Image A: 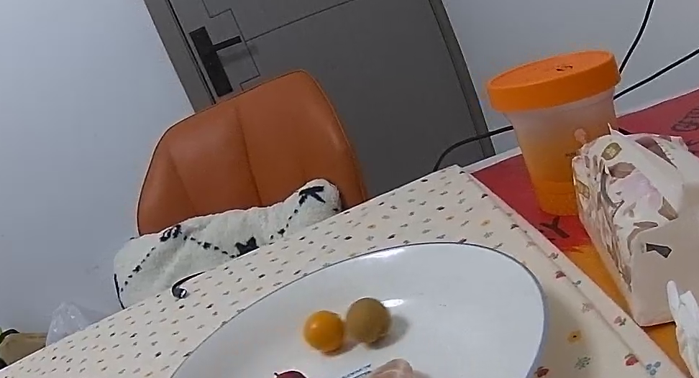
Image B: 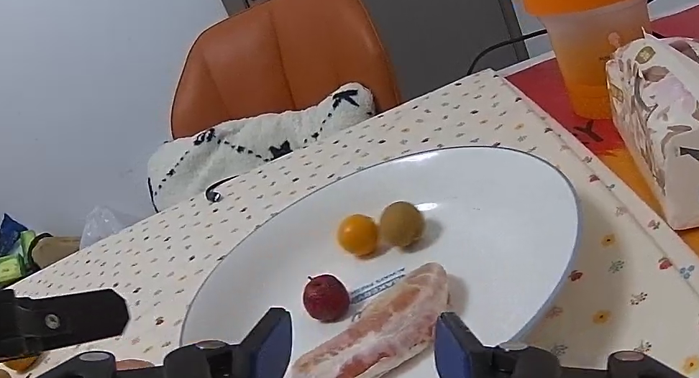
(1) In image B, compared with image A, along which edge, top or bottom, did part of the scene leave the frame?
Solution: Top.
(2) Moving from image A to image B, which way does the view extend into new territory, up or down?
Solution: Down.
